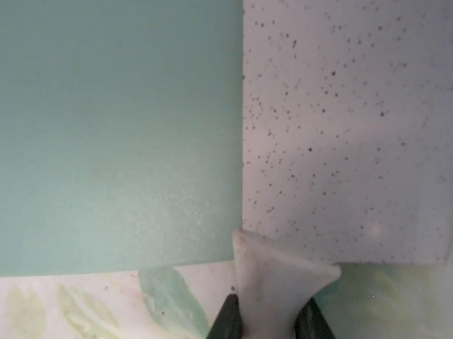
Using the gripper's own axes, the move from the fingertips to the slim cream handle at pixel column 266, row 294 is 0.0 in right, 0.6 in up and 0.3 in back.
